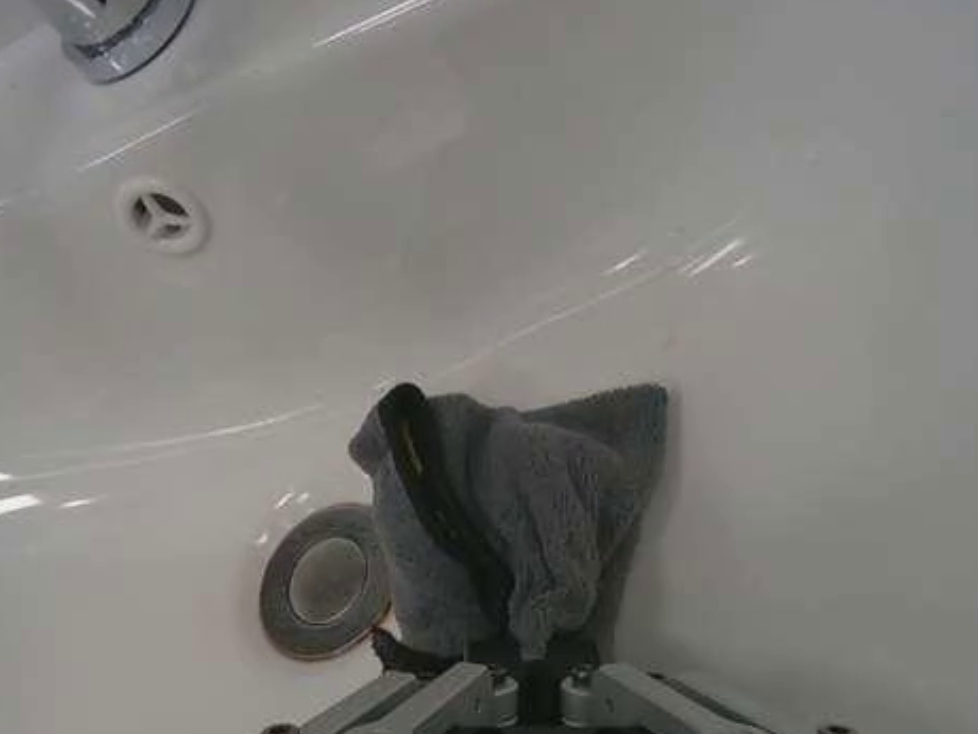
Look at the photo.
Would you mind estimating how wide the drain at (154, 211) is? Roughly is fine. Use a full sentence. Width-wise, the drain at (154, 211) comes in at 30 mm.
Between the dark grey towel and the drain at (154, 211), which is further from where the shot was taken? Use a full sentence. Of the drain at (154, 211) and the dark grey towel, the one farther from the camera is the drain.
